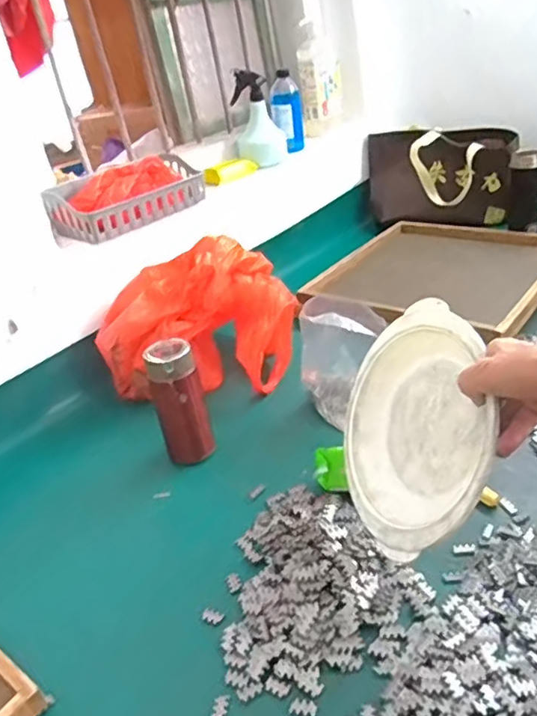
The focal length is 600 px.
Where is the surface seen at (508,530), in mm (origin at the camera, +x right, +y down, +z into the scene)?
(249, 177, 617)

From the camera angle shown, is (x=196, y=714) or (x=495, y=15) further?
(x=495, y=15)

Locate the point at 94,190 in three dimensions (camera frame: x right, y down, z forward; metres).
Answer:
(-0.281, -0.274, 0.980)

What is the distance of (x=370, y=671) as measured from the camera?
1.728 ft

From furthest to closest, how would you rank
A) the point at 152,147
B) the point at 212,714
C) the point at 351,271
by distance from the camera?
1. the point at 152,147
2. the point at 351,271
3. the point at 212,714

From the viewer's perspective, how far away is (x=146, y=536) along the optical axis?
71.7cm

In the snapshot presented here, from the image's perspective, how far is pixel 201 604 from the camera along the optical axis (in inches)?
24.43

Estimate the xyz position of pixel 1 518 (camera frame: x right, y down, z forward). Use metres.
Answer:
(-0.323, 0.192, 0.768)

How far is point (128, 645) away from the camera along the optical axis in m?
0.597

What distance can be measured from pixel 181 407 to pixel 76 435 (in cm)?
22.7

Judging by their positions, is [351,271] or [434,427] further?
[351,271]

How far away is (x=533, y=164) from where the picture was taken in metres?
1.041

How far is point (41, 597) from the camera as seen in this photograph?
653mm

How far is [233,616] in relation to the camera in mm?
597

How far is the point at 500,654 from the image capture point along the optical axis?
51.2 cm

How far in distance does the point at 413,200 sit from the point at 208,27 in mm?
573

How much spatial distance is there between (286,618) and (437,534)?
0.166 m

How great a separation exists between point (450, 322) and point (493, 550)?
0.783 feet

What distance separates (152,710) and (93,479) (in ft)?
1.102

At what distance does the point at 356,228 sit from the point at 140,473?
0.879m

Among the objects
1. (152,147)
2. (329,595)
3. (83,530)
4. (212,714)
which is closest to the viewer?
(212,714)

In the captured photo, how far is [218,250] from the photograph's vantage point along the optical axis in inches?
36.71

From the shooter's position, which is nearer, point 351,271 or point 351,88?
point 351,271
